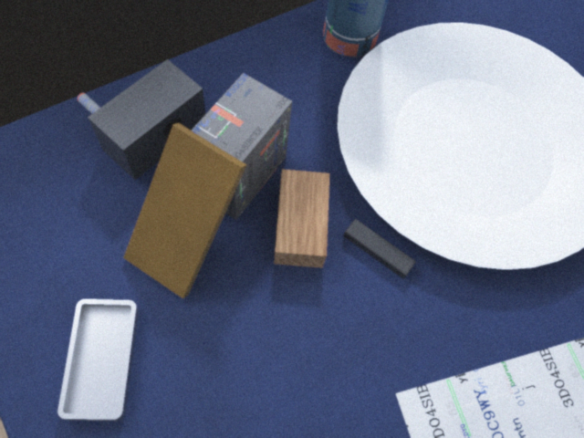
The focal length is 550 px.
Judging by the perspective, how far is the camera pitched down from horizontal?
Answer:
roughly 65°
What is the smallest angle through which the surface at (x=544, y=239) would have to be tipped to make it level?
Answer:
roughly 21°
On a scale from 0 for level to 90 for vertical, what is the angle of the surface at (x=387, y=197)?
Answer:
roughly 21°
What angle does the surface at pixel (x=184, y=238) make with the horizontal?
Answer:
roughly 48°
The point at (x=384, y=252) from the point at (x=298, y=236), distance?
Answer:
roughly 0.07 m
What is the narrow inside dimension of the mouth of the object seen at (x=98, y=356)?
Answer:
roughly 0.04 m
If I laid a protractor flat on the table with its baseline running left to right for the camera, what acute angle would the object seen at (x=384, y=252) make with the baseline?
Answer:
roughly 37°
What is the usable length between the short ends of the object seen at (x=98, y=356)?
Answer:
roughly 0.08 m
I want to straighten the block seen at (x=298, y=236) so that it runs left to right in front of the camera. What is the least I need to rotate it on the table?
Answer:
roughly 86°
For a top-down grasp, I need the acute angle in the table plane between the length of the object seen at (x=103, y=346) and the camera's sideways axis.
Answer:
roughly 89°
